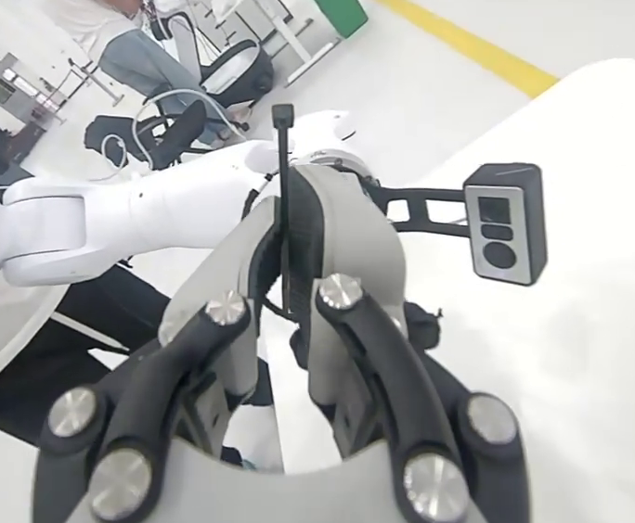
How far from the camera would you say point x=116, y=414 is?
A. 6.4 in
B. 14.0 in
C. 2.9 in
C
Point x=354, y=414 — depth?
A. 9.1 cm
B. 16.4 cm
A
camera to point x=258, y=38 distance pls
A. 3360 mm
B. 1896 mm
A
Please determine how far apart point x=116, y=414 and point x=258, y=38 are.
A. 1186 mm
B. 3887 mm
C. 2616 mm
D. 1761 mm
B
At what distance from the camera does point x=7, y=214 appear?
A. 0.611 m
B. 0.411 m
B
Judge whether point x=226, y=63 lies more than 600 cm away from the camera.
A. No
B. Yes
A
